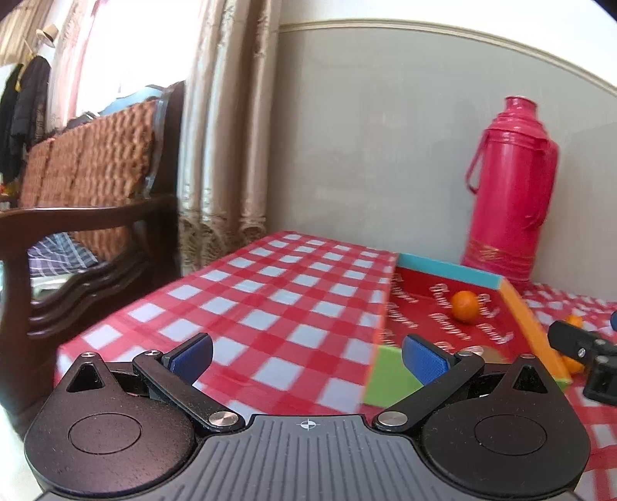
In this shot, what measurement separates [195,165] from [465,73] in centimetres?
63.7

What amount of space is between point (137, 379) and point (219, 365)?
15.6 centimetres

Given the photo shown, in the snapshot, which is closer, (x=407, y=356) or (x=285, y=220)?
(x=407, y=356)

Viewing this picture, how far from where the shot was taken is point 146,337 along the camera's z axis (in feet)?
0.80

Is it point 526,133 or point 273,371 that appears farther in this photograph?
point 526,133

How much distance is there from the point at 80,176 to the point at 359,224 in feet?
3.20

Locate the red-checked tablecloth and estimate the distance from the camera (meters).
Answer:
(270,293), 0.364 meters

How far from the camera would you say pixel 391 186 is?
23.46 inches

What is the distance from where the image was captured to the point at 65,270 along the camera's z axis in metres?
0.56

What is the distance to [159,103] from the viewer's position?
0.60 metres

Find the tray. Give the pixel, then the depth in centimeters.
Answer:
(534, 328), 21.9 centimeters

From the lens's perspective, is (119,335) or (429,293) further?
(429,293)

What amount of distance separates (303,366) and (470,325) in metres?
0.23

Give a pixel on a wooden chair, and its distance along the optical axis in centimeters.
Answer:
(89, 216), 43.6 centimeters

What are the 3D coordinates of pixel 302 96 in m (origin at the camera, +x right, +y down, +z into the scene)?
(-0.013, -0.407, 0.607)

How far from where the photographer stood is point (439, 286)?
14.96 inches

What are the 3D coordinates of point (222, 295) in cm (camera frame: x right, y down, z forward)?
(-10.5, 3.7, 34.2)

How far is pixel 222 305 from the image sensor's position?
1.054 ft

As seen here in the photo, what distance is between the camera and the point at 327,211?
667 millimetres

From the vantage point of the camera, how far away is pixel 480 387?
80mm
